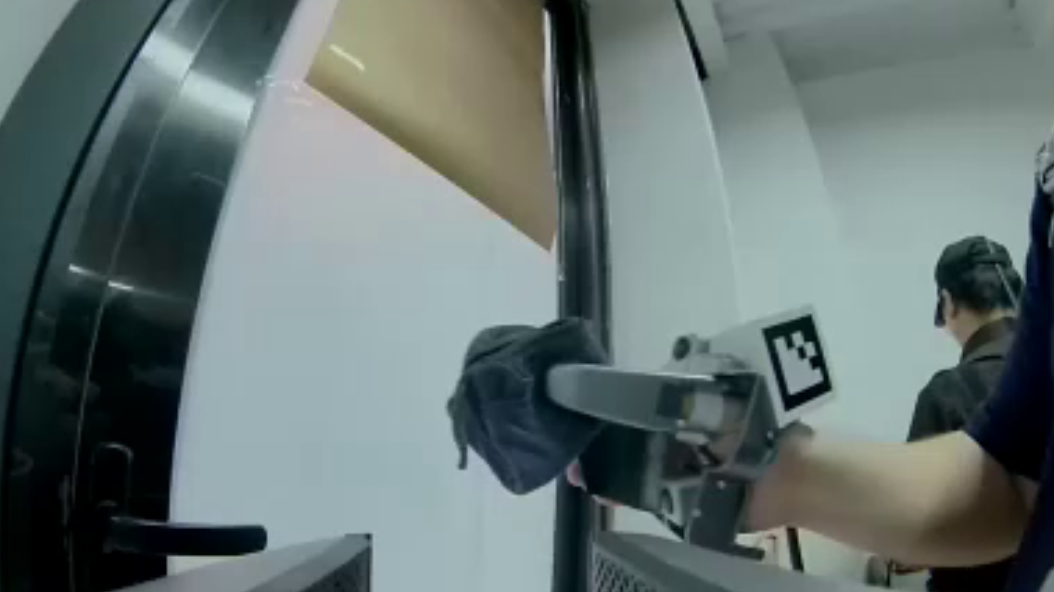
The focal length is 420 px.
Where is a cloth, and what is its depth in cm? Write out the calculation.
Location: (524, 407)
Opposite edges: (525, 326), (525, 493)
Span in pixels = 493 - 326 = 167 px
True span ≈ 9.9 cm
Distance = focal length * true span / span in pixels = 420 * 9.9 / 167 = 24.9 cm
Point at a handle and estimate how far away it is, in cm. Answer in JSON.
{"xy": [184, 535], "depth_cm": 23.2}
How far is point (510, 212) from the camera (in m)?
0.694
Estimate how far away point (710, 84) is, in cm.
119.9
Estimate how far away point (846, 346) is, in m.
0.893
